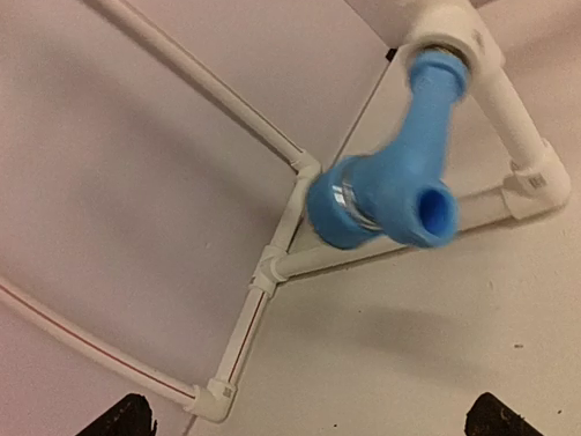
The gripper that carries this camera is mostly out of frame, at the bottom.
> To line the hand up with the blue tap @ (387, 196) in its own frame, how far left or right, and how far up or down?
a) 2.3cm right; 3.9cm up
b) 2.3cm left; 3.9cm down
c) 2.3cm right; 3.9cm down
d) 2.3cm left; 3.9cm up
a
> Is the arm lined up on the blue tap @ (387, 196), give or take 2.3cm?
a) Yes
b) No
b
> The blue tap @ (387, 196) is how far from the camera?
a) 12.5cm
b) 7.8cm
a
